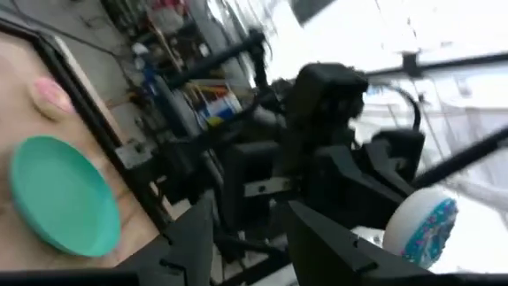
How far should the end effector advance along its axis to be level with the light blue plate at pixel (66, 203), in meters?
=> 0.273 m
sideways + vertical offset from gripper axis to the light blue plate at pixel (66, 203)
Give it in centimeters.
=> left by 24.6 cm, down by 14.3 cm
